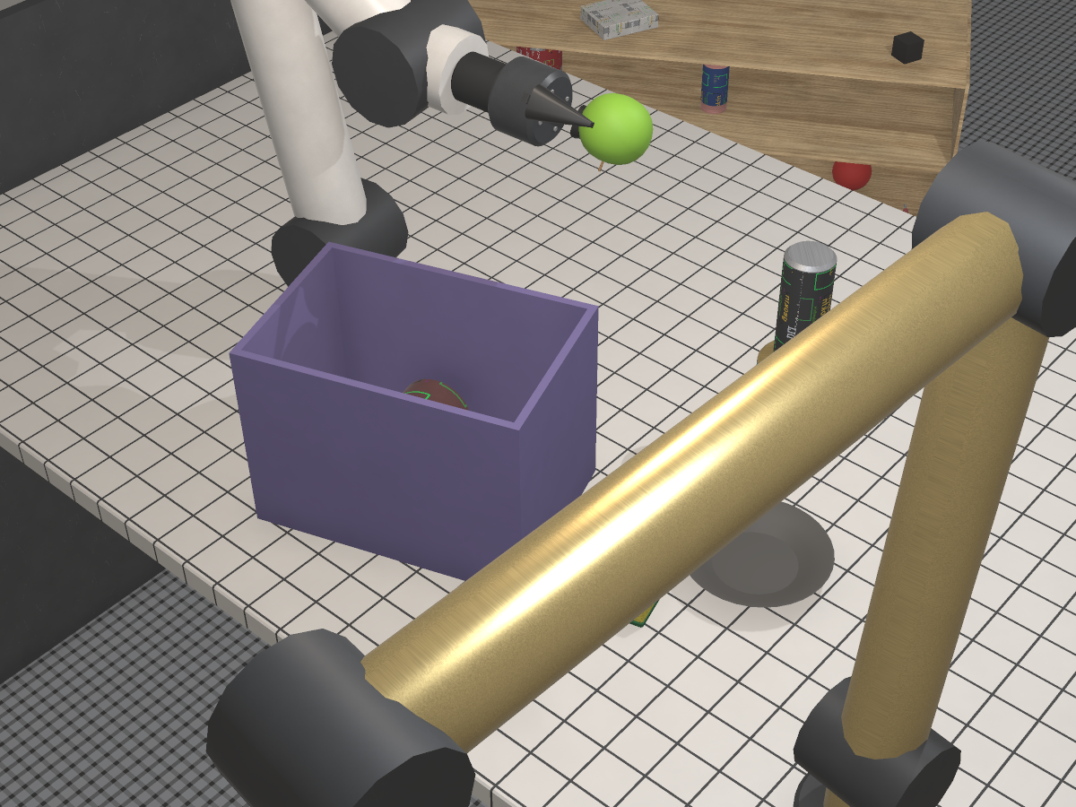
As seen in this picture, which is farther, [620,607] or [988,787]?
[988,787]

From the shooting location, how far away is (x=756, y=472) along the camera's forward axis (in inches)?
33.89

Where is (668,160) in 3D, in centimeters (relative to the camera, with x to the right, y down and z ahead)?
(17.9, -33.3, 219.2)

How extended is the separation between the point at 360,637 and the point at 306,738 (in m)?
0.80

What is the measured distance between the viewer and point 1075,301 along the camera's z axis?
3.230 feet

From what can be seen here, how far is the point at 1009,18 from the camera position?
4238 millimetres

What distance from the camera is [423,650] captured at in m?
0.78

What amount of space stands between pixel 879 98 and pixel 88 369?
4.847ft

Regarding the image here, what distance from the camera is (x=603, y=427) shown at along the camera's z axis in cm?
177.0

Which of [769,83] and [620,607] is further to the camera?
[769,83]

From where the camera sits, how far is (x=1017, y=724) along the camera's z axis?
145.2 cm

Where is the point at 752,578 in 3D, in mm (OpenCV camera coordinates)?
(213, 174, 1587)

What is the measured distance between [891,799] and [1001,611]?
380 millimetres

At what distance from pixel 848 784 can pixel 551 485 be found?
1.462 ft

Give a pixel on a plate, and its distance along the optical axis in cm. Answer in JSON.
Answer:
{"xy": [771, 561], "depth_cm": 160.5}

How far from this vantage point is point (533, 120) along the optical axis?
5.051 ft

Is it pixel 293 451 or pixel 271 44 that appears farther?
pixel 271 44

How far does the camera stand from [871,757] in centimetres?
124.9
